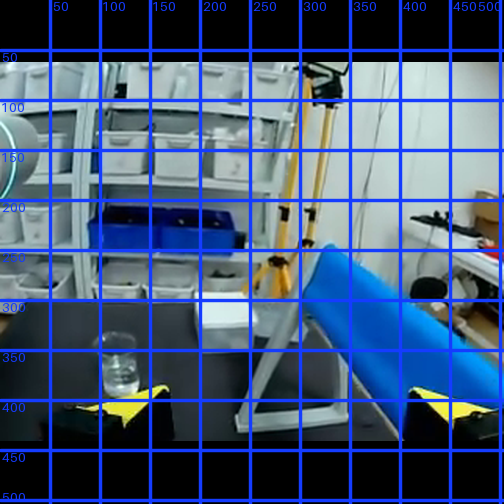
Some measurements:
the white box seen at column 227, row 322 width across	109 millimeters
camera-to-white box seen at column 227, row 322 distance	571 millimeters
